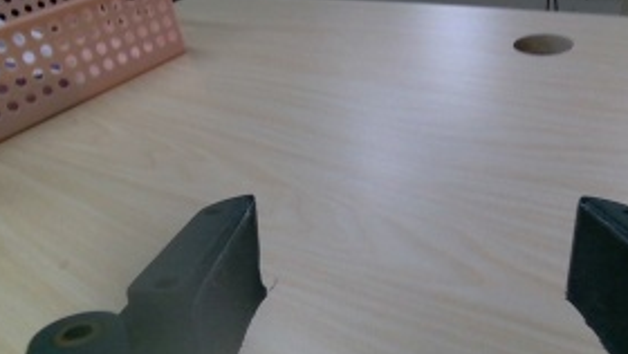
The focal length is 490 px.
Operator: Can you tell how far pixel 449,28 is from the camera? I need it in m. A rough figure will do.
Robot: Around 0.47 m.
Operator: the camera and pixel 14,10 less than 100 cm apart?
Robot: Yes.
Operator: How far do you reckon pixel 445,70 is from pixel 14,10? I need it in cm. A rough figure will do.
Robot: Around 51 cm.
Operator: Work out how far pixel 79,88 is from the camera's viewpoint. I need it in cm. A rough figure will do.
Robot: Around 47 cm.
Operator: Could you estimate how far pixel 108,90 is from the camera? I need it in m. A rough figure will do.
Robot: Around 0.49 m.
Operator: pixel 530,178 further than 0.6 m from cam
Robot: No.
